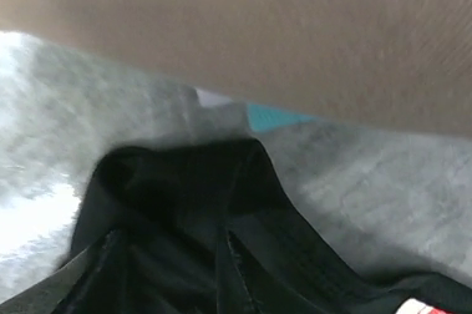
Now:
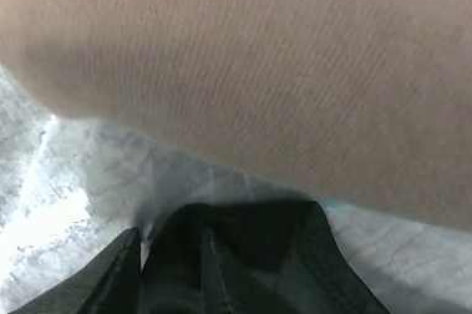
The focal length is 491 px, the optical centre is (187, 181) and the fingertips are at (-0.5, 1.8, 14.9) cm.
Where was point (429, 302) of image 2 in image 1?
[381, 249]
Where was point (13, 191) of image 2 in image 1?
out of view
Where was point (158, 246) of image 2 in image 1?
[91, 192]
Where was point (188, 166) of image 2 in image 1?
[126, 104]
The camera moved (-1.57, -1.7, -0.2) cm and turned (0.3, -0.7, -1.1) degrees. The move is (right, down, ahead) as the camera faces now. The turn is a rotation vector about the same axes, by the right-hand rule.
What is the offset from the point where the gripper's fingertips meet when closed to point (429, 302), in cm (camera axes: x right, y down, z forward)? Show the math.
Same point in image 1: (381, 249)
Lens distortion: small
Corrected for the turn = (381, 249) rotated by (-0.3, 0.7, 1.1) degrees = (387, 256)
Disparity in y = 256 - 302 = -46 px
Pixels from centre = 256 - 181 = 75 px
Depth = (focal length · move down - pixels from centre · move ahead) / disparity = (491 · (-1.7) - 75 · (-0.2)) / (-46) = (-834.7 - (-15)) / (-46) = -819.7 / (-46) = 17.8 cm
Right of the camera = (x - centre x) · depth / focal length = (429 - 187) · 17.8 / 491 = 8.8 cm
Down from the camera = (y - centre y) · depth / focal length = (302 - 181) · 17.8 / 491 = 4.4 cm
Offset = (right, down, depth) - fingertips = (8.8, 4.4, 17.8) - (-0.5, 1.8, 14.9) = (9.3, 2.6, 2.9) cm
If I closed now, would that point be between the fingertips? no
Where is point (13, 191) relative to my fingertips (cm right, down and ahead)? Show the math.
Same point in image 1: out of view, so can't triangulate
Depth by eye ≈ 14.3 cm
Right of the camera = (x - centre x) · depth / focal length = (13 - 187) · 14.3 / 491 = -5.1 cm
Down from the camera = (y - centre y) · depth / focal length = (191 - 181) · 14.3 / 491 = 0.3 cm
Offset = (right, down, depth) - fingertips = (-5.1, 0.3, 14.3) - (-0.5, 1.8, 14.9) = (-4.6, -1.5, -0.6) cm
If I closed now, would that point be between the fingertips? maybe
